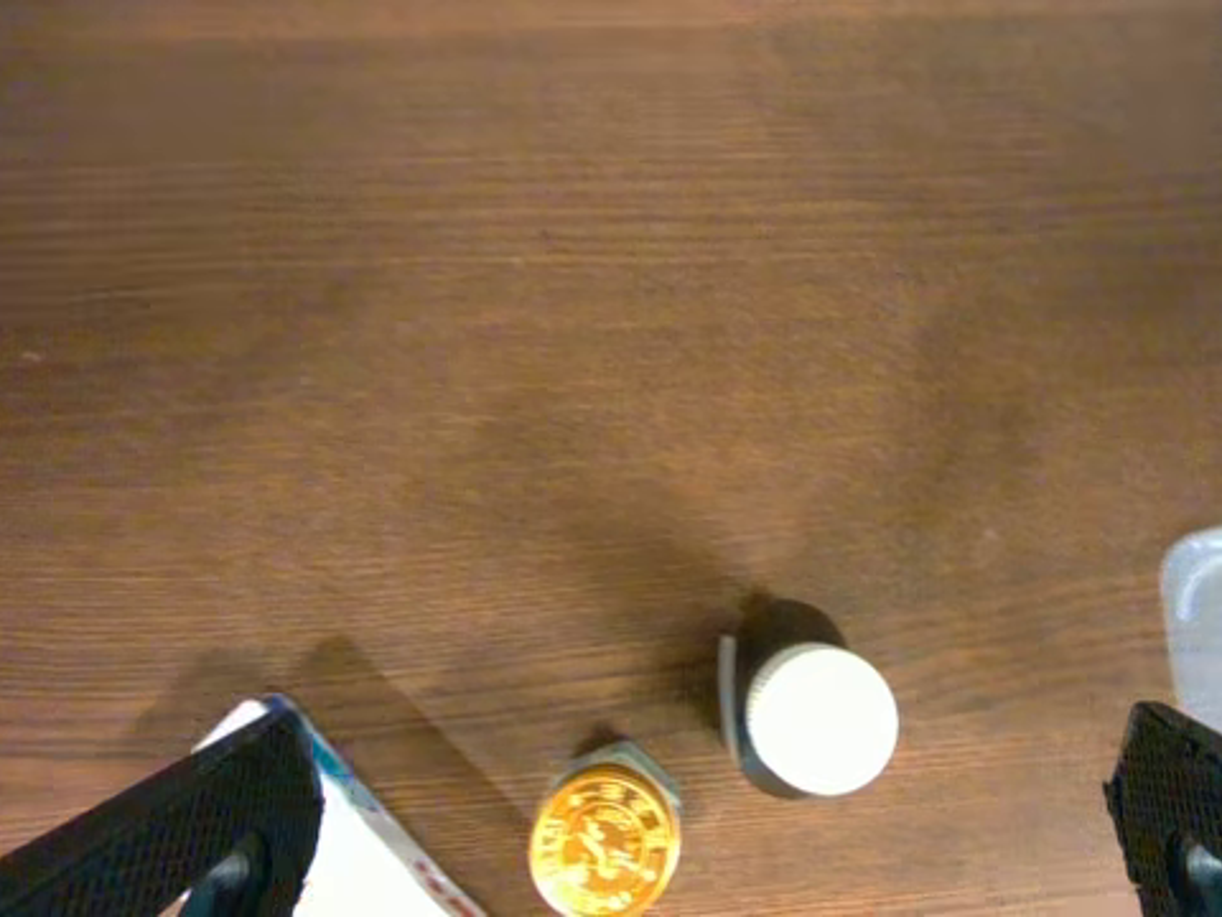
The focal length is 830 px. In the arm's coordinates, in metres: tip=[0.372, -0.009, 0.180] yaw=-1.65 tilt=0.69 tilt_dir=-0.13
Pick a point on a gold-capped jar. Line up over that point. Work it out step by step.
Gold-capped jar: at (604, 844)
Going straight down, the gripper lands at: (693, 687)
Offset right in the image ≈ -0.024 m
Offset up in the image ≈ -0.039 m
Image right, in the arm's axes = (cos(yaw), sin(yaw)) = (cos(-1.65), sin(-1.65)) = (-0.079, -0.997)
Image up, in the arm's axes = (-sin(yaw), cos(yaw)) = (0.997, -0.079)
Move = offset right × image right + offset up × image up = -0.024 × (-0.079, -0.997) + (-0.039) × (0.997, -0.079) = (-0.037, 0.027) m
Target = tip + move = (0.372, -0.009) + (-0.037, 0.027) = (0.335, 0.018) m
Distance to move = √((-0.037)² + 0.027²) = 0.046 m
Already lined up (within 0.02 m)? 0.046 ≥ 0.02, so no
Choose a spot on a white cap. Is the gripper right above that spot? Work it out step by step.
White cap: at (826, 722)
Going straight down, the gripper lands at: (693, 687)
Offset right in the image ≈ 0.026 m
Offset up in the image ≈ -0.003 m
Image right, in the arm's axes = (cos(yaw), sin(yaw)) = (cos(-1.65), sin(-1.65)) = (-0.079, -0.997)
Image up, in the arm's axes = (-sin(yaw), cos(yaw)) = (0.997, -0.079)
Move = offset right × image right + offset up × image up = 0.026 × (-0.079, -0.997) + (-0.003) × (0.997, -0.079) = (-0.005, -0.026) m
Target = tip + move = (0.372, -0.009) + (-0.005, -0.026) = (0.367, -0.035) m
Distance to move = √((-0.005)² + (-0.026)²) = 0.026 m
Lined up (within 0.02 m)? 0.026 ≥ 0.02, so no
